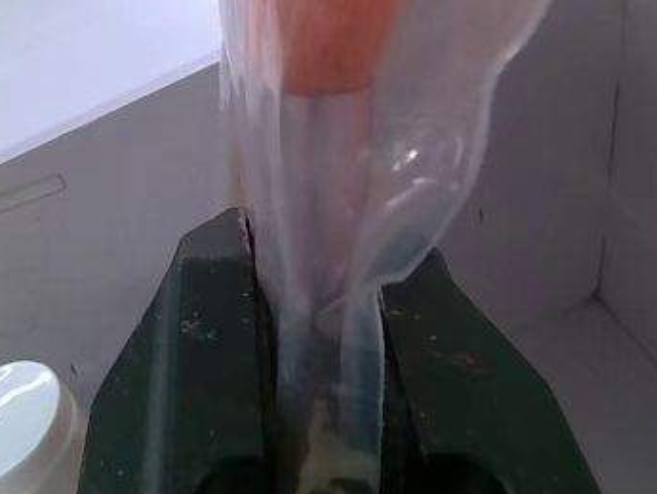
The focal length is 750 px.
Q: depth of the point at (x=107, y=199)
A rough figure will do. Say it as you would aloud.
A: Fifteen centimetres.
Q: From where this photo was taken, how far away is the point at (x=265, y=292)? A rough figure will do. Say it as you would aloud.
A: Seven centimetres.
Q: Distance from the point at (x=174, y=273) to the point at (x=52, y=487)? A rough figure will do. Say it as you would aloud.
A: Six centimetres.
